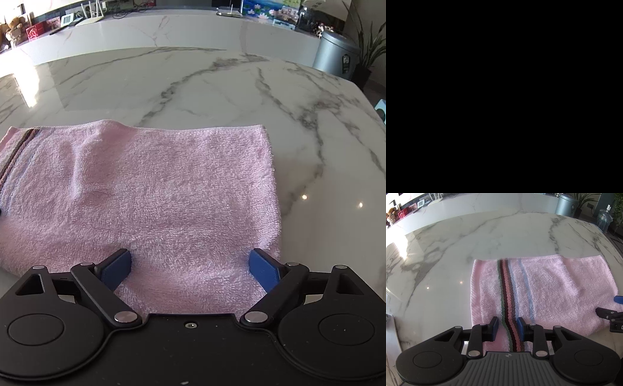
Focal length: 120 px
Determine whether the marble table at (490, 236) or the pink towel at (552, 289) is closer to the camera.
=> pink towel
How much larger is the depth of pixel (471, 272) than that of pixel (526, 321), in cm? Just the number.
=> 6.3
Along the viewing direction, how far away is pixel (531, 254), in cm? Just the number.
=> 24.8
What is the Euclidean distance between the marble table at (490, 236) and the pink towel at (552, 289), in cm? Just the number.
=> 21.0
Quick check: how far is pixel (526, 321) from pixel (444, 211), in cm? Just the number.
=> 154.9
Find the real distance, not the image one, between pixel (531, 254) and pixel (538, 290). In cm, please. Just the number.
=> 10.6
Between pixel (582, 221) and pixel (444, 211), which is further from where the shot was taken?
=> pixel (444, 211)
